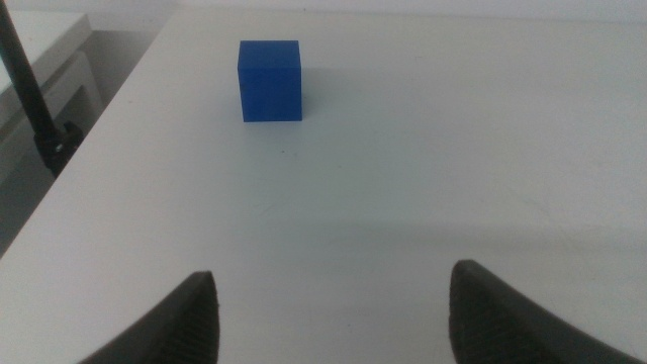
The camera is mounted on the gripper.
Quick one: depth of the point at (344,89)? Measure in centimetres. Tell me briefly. Depth: 44.2 cm.
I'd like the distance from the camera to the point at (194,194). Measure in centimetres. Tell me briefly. Looks like 32.2 cm.
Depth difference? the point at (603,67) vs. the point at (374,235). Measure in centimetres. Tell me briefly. The point at (603,67) is farther by 18.8 cm.
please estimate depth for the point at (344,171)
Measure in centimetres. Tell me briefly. It's 34.5 cm away.
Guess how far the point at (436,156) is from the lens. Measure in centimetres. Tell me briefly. 36.1 cm from the camera.
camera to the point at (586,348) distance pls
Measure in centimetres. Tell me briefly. It's about 7.5 cm away.
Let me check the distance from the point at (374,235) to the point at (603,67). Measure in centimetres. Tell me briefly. Best guess: 35.5 cm.
